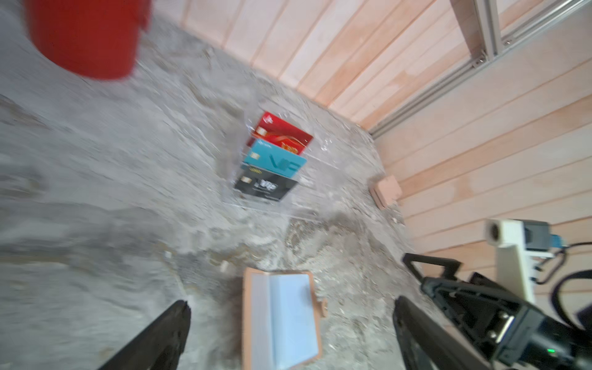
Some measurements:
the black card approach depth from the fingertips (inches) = 7.9
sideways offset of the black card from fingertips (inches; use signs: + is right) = -1.7
